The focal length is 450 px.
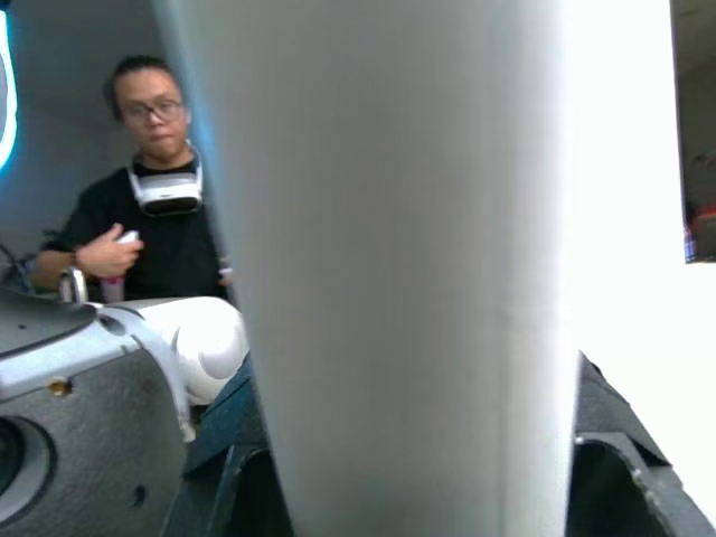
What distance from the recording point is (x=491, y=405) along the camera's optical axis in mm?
53

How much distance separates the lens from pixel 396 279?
0.049 m

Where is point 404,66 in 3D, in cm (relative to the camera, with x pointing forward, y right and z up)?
(4.3, 0.4, 1.9)

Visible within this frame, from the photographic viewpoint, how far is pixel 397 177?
45 mm

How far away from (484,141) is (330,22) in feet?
0.061

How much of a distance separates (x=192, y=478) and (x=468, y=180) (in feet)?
0.176

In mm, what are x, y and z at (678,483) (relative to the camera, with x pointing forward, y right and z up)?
(64, 45, -31)

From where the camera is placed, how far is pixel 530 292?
0.161 feet

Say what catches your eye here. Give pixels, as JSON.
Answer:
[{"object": "person", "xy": [170, 252]}]

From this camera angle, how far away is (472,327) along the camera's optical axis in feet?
0.162

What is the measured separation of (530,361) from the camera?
0.052 meters

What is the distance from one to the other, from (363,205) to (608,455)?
0.050 metres

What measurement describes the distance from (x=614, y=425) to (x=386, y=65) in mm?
59

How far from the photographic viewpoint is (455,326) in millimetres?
49

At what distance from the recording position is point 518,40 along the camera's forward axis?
0.042m
